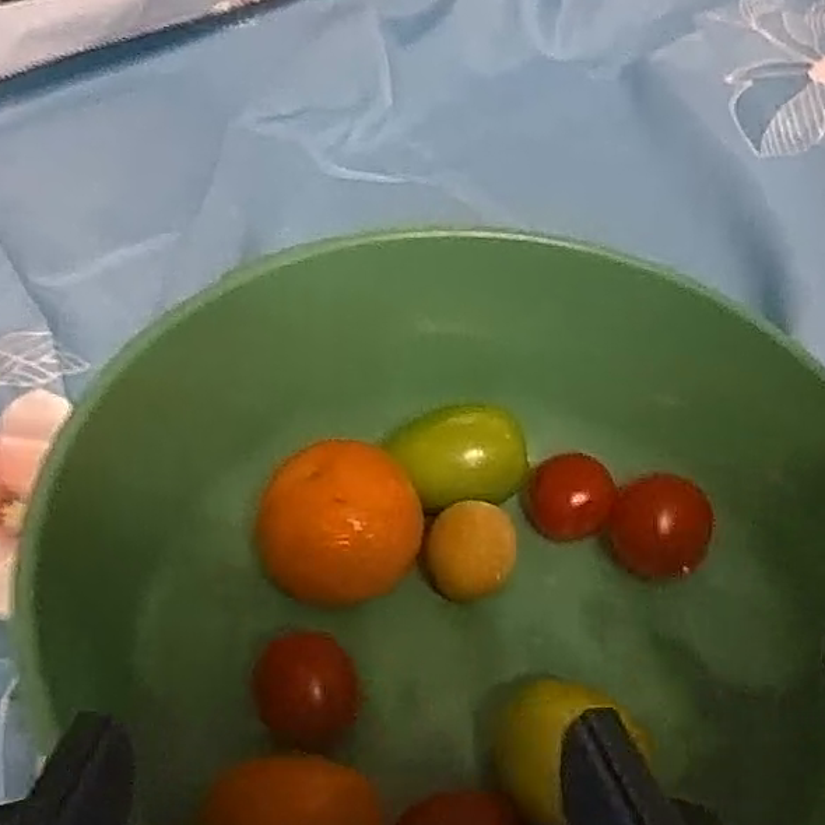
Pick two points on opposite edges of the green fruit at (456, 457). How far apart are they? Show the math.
Actual span ≈ 2.8 cm
Opposite edges: (452, 406), (460, 501)
Apparent span = √((460 - 452)² + (501 - 406)²) = 95 px
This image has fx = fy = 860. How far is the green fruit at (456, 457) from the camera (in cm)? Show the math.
Distance from the camera = focal length · actual span / apparent span = 860 · 2.8 / 95 = 25.3 cm
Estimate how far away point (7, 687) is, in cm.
19.1
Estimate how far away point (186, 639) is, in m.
0.225
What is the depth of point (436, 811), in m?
0.187
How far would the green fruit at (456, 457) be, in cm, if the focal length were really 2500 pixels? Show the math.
Distance from the camera = focal length · actual span / apparent span = 2500 · 2.8 / 95 = 73.7 cm
